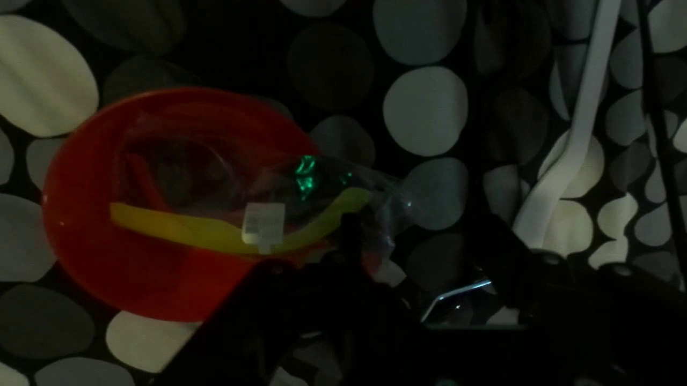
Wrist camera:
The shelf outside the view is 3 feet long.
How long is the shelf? The shelf is 3 feet long.
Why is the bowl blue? The bowl isn't blue; it is red.
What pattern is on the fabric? The dark fabric is covered in pale and grey dots.
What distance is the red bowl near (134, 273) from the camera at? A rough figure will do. 19 cm
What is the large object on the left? A red bowl
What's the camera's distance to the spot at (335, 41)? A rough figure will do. 18 cm
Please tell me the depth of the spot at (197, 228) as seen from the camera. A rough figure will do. 17 cm
